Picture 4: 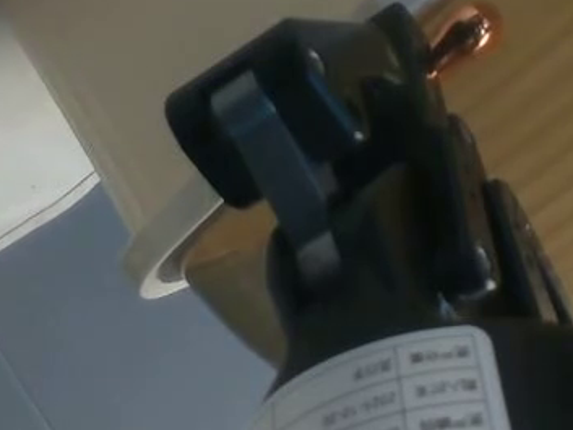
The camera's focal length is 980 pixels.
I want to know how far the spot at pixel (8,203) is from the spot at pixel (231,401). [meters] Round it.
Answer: 1.0
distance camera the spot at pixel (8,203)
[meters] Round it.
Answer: 0.6
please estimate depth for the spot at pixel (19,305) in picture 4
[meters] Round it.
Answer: 1.5
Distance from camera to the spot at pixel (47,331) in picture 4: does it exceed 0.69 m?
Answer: yes
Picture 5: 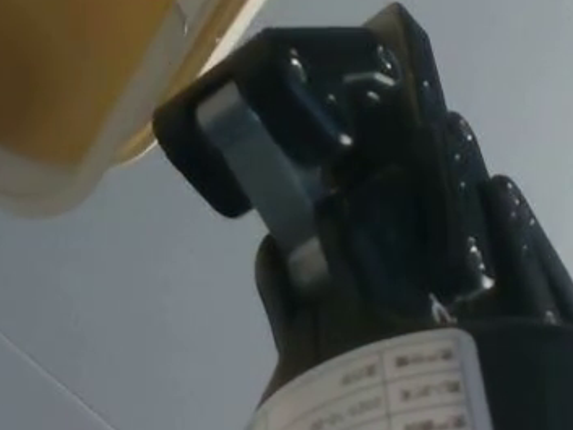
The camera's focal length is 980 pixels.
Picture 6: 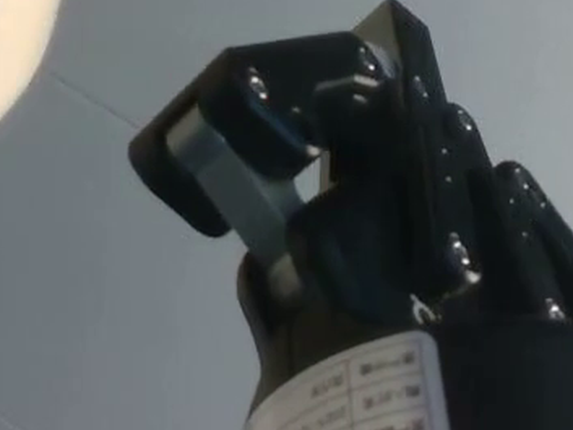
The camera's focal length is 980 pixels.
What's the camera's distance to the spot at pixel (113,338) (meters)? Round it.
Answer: 1.0
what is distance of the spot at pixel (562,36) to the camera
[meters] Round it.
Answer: 0.8
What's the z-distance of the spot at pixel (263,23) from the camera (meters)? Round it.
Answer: 0.9
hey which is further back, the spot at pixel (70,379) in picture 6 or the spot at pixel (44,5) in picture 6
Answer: spot at pixel (70,379) in picture 6
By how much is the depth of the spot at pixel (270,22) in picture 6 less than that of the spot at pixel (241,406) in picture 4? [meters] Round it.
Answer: 0.6
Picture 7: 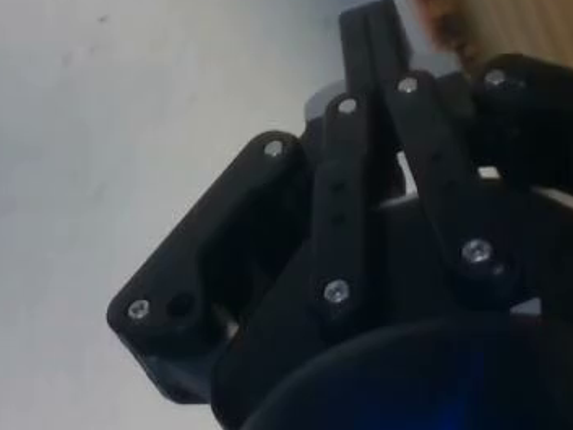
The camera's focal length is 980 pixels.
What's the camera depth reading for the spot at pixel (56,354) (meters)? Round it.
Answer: 0.6
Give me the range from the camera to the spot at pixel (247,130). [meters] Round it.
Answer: 0.5
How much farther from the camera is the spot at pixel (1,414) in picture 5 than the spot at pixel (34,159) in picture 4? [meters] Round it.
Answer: 1.0
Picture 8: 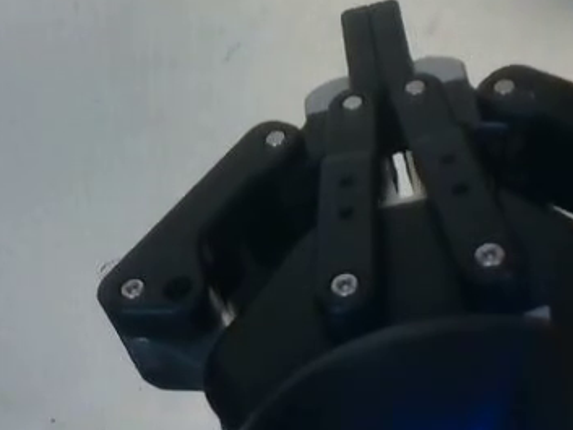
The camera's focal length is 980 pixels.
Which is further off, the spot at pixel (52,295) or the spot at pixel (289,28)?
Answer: spot at pixel (52,295)
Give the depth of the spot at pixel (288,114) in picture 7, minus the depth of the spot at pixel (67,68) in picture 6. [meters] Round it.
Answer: -0.4
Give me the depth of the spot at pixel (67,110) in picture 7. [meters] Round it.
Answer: 0.5
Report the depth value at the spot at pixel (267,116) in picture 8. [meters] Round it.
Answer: 0.5
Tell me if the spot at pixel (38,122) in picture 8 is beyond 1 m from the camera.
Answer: no
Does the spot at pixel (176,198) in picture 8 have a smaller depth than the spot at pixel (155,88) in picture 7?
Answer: no
